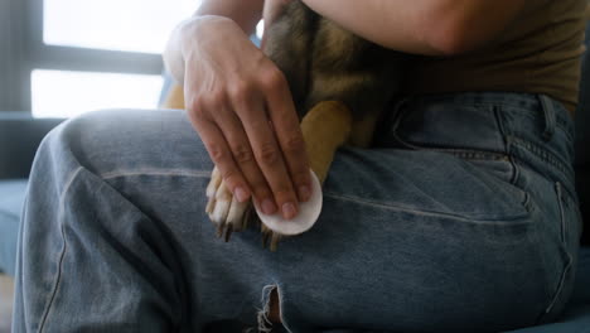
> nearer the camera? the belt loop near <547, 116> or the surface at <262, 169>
the surface at <262, 169>
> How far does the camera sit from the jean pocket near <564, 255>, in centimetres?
75.4 cm
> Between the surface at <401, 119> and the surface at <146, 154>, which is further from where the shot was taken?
the surface at <401, 119>
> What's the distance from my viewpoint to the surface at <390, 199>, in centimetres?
69.3 cm
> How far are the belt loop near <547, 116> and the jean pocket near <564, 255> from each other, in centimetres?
15.0 cm
